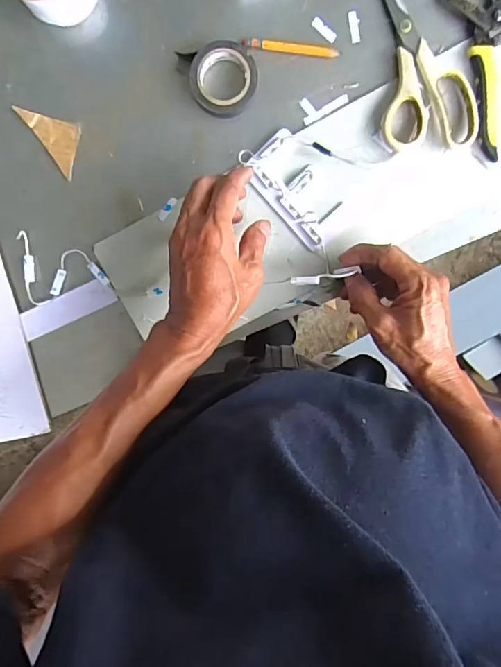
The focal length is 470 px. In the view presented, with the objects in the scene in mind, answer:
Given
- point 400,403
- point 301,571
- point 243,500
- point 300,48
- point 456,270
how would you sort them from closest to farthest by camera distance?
point 301,571
point 243,500
point 400,403
point 300,48
point 456,270

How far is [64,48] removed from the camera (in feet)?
1.449

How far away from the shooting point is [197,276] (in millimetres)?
374

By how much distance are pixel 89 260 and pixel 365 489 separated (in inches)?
13.33

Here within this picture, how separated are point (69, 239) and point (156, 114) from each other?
5.83 inches

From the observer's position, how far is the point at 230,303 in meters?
0.381

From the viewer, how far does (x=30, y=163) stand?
455mm

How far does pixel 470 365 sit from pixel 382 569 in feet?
3.500

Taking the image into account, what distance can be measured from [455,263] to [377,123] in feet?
2.860

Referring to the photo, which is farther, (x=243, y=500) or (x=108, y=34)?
(x=108, y=34)

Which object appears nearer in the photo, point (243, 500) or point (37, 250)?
point (243, 500)

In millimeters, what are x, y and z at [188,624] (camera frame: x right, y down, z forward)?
(-30, 138, 225)

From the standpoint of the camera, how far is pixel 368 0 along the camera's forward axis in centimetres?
43.2

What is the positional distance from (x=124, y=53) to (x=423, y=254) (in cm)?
34.6

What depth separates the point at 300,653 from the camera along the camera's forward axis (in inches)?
8.21

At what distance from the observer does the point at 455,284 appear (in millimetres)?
1239

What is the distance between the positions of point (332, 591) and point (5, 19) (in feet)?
1.743

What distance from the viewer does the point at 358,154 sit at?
1.478 ft

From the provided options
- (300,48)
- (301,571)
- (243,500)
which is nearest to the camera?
(301,571)

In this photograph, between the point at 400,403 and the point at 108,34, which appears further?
the point at 108,34

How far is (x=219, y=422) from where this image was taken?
1.092ft

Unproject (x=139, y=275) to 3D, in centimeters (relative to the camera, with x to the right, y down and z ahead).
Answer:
(-10.9, -5.7, 46.7)

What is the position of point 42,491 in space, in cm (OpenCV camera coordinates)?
(-14.4, 11.0, 32.9)
